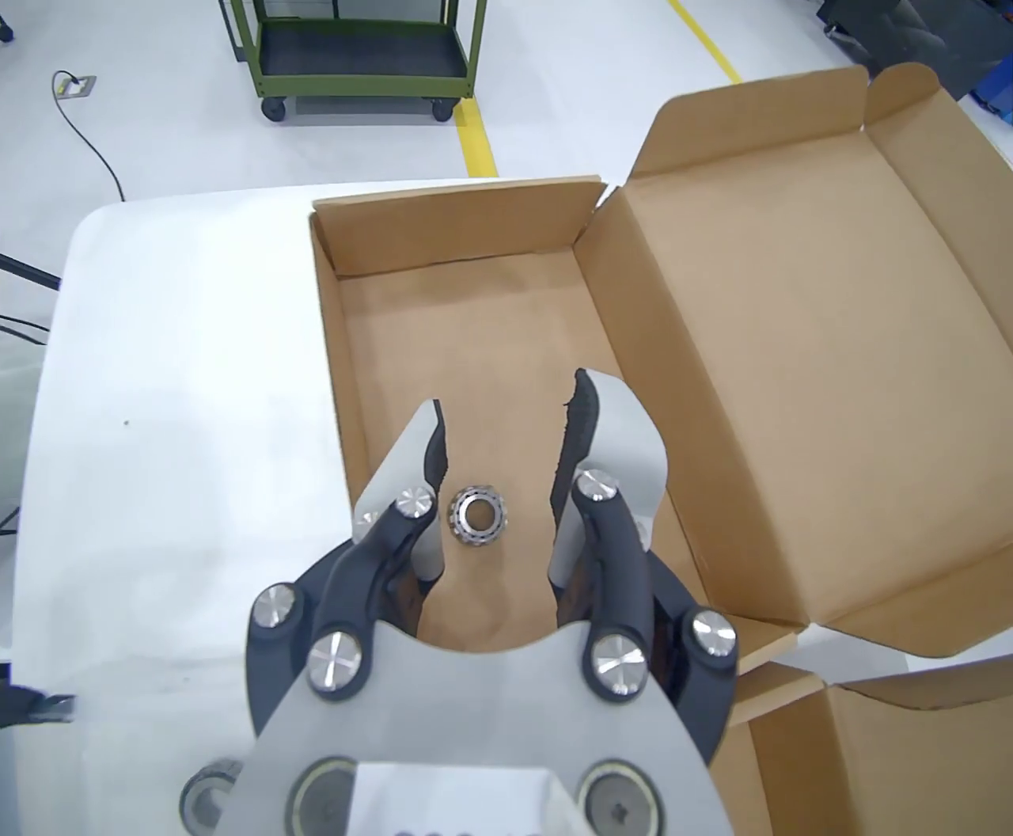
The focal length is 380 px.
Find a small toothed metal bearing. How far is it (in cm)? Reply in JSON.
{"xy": [477, 515], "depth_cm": 23.8}
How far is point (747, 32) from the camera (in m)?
1.798
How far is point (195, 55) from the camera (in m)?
1.138
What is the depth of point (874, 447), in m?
0.203
